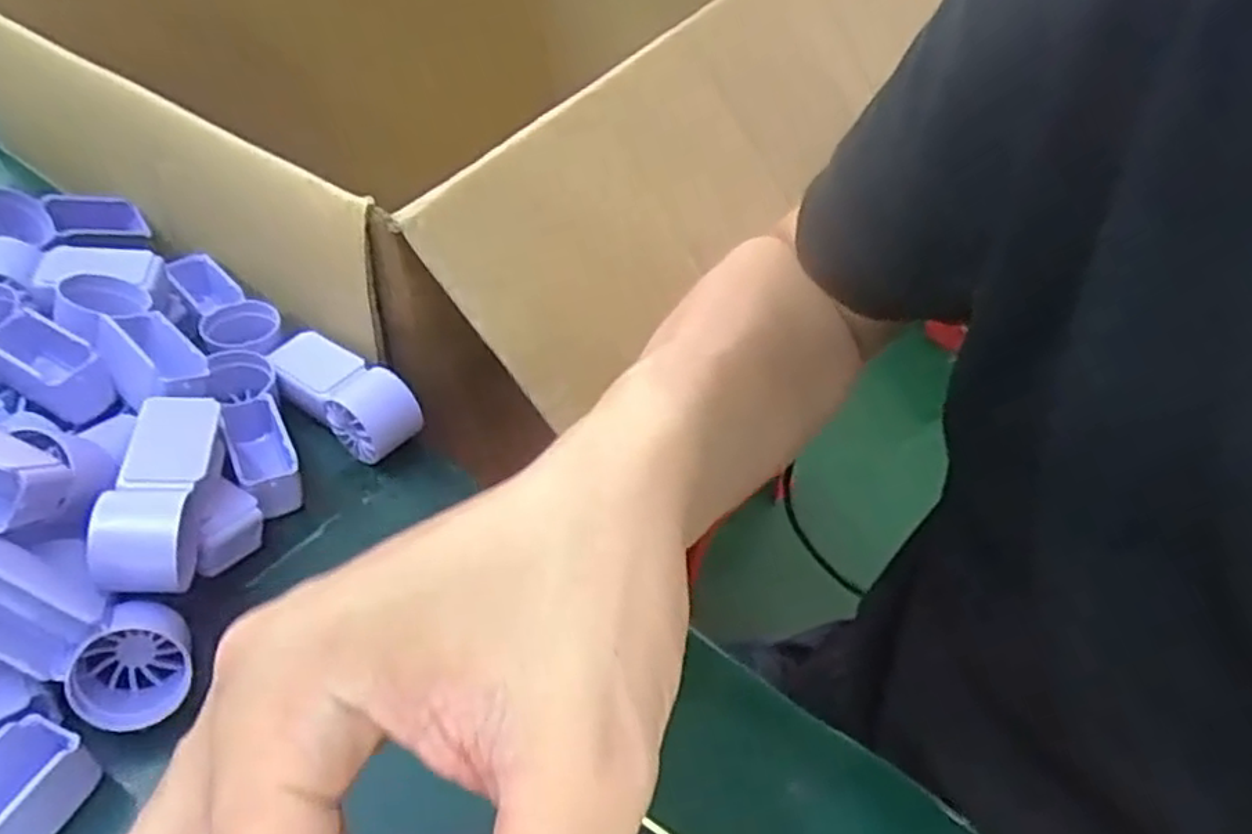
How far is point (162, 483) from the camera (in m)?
0.33
